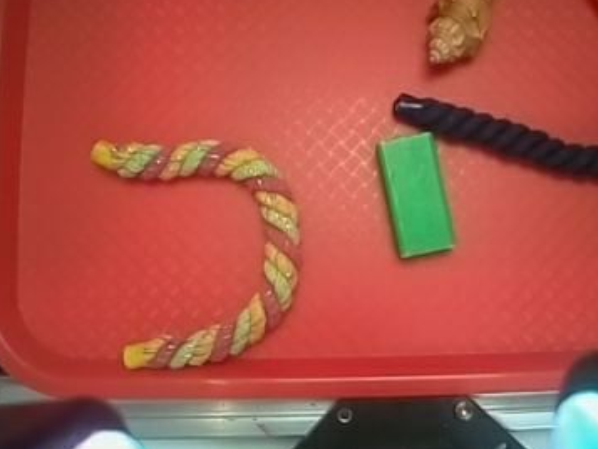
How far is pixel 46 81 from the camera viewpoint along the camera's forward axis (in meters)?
0.318

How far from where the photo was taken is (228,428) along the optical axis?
294 millimetres

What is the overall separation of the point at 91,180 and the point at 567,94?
264 millimetres

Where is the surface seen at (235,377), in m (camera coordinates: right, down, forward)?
(-0.032, 0.076, 0.277)

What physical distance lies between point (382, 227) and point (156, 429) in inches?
6.37

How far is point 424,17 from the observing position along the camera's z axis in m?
0.302

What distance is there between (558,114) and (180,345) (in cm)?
23.5

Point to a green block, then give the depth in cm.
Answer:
(417, 196), 28.1 cm

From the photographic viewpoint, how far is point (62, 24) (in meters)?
0.321

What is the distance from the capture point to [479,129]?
28.4 cm

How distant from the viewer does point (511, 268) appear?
0.924ft

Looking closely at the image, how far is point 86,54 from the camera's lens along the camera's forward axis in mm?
318

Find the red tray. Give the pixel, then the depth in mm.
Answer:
[170, 30], 314 mm

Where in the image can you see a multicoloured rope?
(282, 223)

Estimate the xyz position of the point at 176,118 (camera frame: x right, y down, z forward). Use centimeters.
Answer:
(-6.7, -5.8, 30.9)

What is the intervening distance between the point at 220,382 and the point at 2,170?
16.3 cm

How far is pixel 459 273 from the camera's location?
0.284m
